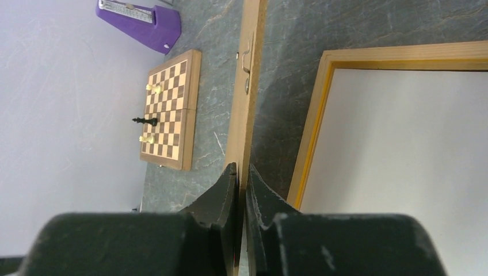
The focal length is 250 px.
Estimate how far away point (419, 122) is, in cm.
24.9
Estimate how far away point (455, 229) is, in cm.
22.1
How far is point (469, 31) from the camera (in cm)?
22.7
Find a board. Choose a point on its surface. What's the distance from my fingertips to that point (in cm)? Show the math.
Where the fingertips would meet: pixel (240, 167), depth ≈ 14.9 cm
Board: pixel (171, 89), depth ≈ 64.5 cm
Ahead = object depth - fingertip depth = 64.5 - 14.9 = 49.6 cm
Right of the fingertips ≈ -18.3 cm
Down from the fingertips ≈ -14.6 cm
Straight-line distance = √(ahead² + right² + down²) = √(49.6² + (-18.3)² + (-14.6)²) = 54.8 cm
